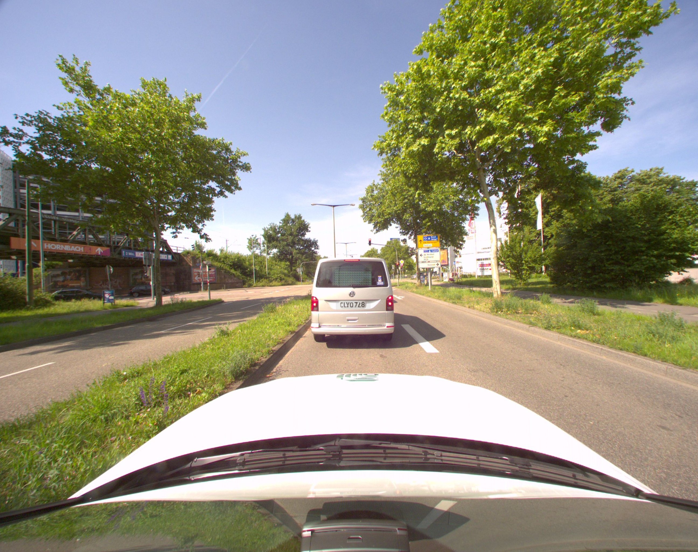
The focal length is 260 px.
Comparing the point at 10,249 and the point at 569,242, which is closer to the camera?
the point at 569,242

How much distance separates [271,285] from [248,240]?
1533cm

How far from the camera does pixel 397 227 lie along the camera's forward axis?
30.3 metres

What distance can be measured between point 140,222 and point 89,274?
33538 mm

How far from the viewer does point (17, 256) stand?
1073 inches

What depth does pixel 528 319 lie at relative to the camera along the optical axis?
23.8ft

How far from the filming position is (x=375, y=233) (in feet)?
85.1

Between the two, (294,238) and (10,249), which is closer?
(10,249)

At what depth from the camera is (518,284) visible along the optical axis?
23292mm

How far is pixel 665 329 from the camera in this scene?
5.82m

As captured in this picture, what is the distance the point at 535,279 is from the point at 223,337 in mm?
31547

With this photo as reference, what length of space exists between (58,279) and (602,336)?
5542 centimetres

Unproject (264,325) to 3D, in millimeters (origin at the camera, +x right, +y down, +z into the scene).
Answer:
(-2314, 1296, 6731)

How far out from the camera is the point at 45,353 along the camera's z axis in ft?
21.3

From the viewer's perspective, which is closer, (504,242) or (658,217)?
(658,217)

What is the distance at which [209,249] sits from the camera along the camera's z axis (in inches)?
1986

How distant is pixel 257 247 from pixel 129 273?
26182 millimetres

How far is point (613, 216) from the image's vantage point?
13139 mm

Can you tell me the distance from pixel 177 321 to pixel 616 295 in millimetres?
20571

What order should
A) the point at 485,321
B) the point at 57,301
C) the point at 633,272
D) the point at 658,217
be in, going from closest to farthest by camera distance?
the point at 485,321 < the point at 658,217 < the point at 633,272 < the point at 57,301

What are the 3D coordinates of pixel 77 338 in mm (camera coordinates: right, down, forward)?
(-8886, 2043, 8408)

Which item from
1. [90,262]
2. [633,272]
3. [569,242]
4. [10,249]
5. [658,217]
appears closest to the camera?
[658,217]

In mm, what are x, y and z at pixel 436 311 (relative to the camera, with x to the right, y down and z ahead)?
(3470, 1543, 10926)
